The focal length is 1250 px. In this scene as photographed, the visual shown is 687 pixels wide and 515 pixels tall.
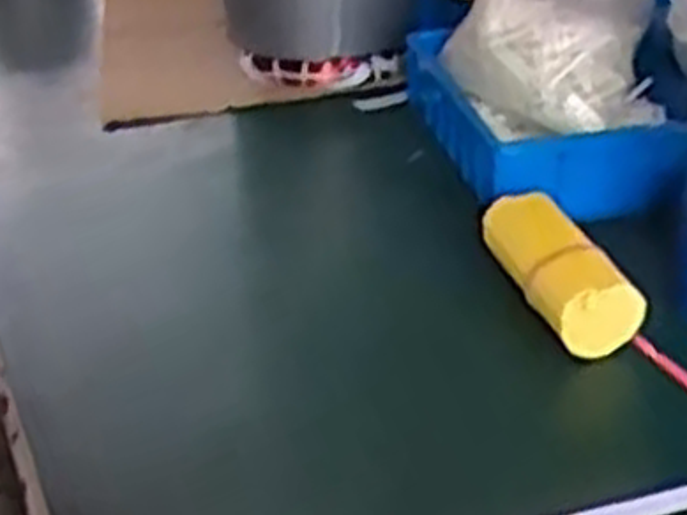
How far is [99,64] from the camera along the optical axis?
109.0 centimetres

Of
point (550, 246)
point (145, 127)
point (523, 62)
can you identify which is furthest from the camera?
point (145, 127)

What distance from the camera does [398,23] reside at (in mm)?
1033

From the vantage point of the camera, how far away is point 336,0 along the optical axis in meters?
0.98

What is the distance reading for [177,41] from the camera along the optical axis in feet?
3.56

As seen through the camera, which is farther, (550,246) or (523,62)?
(523,62)

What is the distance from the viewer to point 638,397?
66.3cm

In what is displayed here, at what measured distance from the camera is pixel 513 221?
73.2 cm

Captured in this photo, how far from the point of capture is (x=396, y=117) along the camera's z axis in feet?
3.16

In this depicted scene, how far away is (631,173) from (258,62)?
0.35 metres

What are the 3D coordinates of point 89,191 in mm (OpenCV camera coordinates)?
(-180, -47, 878)

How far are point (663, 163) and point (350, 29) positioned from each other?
0.32 meters

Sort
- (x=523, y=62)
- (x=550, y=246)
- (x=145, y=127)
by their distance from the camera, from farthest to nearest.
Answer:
(x=145, y=127) → (x=523, y=62) → (x=550, y=246)

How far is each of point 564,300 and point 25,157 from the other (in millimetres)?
434

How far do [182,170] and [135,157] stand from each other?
42 millimetres

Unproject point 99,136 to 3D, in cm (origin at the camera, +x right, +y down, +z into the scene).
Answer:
(-18.3, -9.1, 92.9)

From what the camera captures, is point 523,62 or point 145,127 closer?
point 523,62

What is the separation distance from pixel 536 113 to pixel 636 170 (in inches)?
3.17

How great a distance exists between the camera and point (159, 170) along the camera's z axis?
2.997ft

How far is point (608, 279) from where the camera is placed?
66.9cm

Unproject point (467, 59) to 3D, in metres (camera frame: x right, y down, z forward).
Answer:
(0.084, -0.137, 0.867)

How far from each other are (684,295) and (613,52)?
196 millimetres
